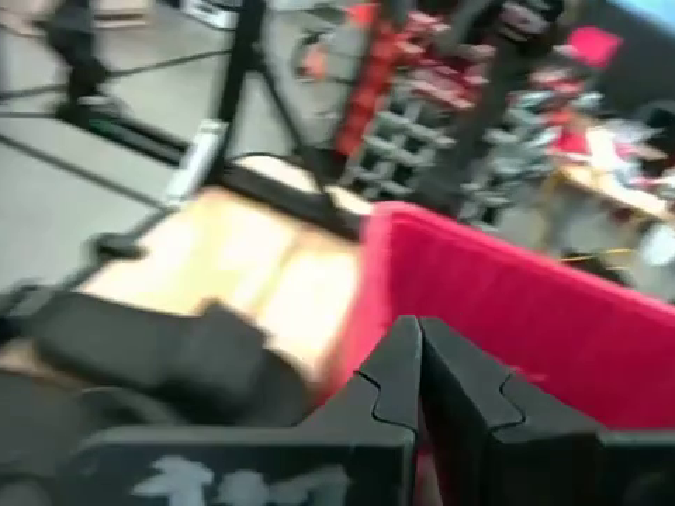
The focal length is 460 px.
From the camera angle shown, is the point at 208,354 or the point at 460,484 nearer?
the point at 460,484

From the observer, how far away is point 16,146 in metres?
2.00

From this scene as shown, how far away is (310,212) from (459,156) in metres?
0.26

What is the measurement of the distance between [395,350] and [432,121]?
2296 mm

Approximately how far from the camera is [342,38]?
2.58 m

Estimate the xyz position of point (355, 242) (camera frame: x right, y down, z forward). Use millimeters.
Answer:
(31, -18, 776)

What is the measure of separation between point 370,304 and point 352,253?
0.43 meters

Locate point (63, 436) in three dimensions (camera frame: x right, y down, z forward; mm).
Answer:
(-209, 141, 362)

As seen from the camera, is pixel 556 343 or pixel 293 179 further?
pixel 293 179

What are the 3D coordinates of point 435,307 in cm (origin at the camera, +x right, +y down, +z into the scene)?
(11.2, 6.2, 51.3)

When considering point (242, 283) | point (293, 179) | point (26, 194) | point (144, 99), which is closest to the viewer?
point (242, 283)

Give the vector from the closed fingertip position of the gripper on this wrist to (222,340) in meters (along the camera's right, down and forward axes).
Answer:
(-0.125, 0.063, 0.324)

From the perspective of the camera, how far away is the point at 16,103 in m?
2.26

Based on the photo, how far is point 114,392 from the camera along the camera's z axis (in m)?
0.40

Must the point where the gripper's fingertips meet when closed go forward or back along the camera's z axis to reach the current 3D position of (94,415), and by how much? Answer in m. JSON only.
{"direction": "forward", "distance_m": 0.274}

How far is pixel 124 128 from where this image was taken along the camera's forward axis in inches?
30.52

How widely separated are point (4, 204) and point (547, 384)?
1879mm

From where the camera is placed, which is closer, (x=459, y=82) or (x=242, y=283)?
(x=242, y=283)

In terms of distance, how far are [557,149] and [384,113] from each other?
3.031 feet

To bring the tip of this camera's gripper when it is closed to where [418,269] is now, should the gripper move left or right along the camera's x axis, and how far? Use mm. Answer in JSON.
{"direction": "right", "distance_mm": 70}

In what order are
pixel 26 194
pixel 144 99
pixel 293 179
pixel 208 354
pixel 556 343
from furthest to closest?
1. pixel 144 99
2. pixel 26 194
3. pixel 293 179
4. pixel 556 343
5. pixel 208 354

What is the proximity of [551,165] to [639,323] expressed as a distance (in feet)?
6.50

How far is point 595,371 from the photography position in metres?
0.51

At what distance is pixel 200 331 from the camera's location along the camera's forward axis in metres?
0.43

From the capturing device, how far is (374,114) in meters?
2.43

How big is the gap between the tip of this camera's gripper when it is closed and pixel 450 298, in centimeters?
41.2

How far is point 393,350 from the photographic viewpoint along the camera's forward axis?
0.271ft
